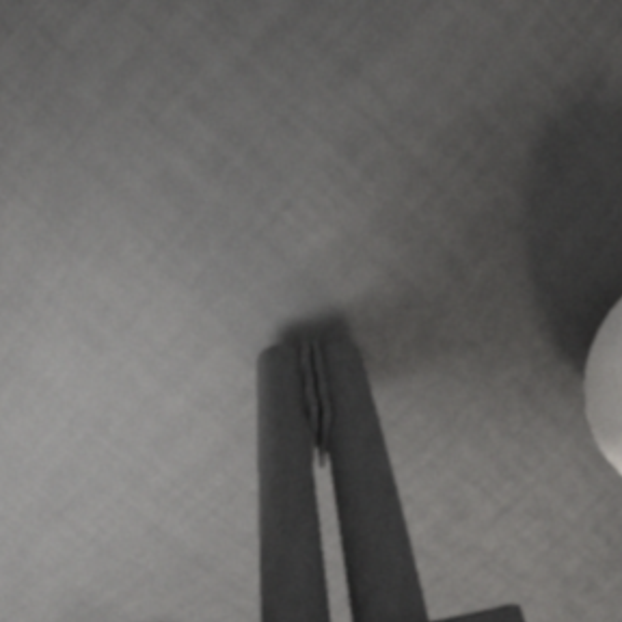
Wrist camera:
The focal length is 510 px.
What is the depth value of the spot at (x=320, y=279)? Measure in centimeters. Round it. Estimated at 11 cm.
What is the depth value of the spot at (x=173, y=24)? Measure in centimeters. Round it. Estimated at 10 cm.
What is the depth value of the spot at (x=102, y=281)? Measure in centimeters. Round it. Estimated at 11 cm.
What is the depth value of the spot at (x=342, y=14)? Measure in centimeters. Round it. Estimated at 10 cm.
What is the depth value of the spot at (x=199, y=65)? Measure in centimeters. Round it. Estimated at 10 cm.
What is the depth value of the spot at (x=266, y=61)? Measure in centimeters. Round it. Estimated at 10 cm.
